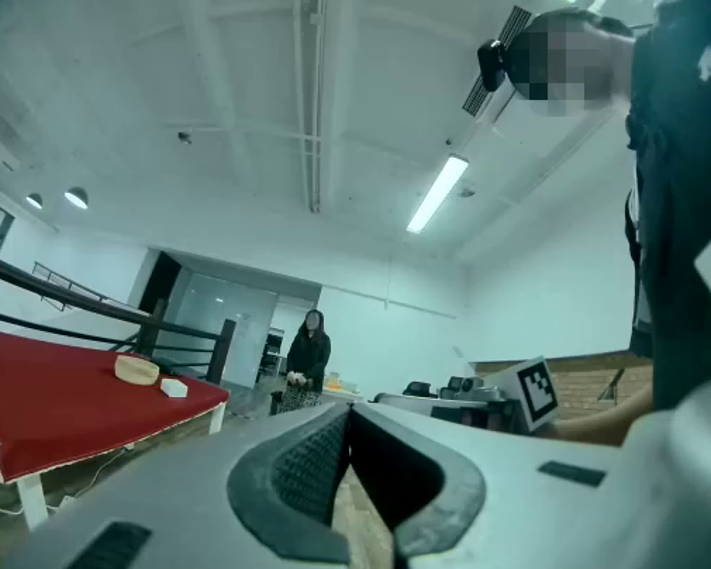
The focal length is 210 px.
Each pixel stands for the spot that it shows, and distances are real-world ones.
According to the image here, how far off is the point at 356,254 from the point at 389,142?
179.6 cm

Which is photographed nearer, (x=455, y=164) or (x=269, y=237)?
(x=455, y=164)

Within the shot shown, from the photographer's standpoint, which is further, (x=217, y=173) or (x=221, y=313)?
(x=221, y=313)

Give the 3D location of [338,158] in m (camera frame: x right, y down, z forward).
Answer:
(-0.216, -1.723, 2.673)

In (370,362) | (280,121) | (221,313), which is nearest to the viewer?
(280,121)

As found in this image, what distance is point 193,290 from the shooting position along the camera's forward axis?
4810mm

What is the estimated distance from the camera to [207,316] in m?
4.71

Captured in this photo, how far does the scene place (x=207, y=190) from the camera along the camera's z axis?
11.484 feet

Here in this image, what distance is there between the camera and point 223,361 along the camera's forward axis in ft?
9.08

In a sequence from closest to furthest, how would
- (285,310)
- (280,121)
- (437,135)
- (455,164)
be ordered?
(455,164) < (437,135) < (280,121) < (285,310)

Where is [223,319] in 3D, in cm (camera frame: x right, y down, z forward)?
(-333.8, 85.2, 476.9)

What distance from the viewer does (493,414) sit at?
18.2 centimetres

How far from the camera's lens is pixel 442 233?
11.172 ft

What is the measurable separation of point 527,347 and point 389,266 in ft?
7.79

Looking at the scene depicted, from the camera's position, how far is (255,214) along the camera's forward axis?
3.52m

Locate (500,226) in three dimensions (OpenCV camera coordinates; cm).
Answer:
(214.5, -88.0, 278.9)

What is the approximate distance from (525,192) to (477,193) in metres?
0.63

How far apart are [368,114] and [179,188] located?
4005 millimetres

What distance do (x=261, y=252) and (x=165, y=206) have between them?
2507 mm

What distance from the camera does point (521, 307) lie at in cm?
245.8

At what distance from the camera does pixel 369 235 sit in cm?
374.5

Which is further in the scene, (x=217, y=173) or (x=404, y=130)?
(x=217, y=173)

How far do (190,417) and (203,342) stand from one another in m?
4.84
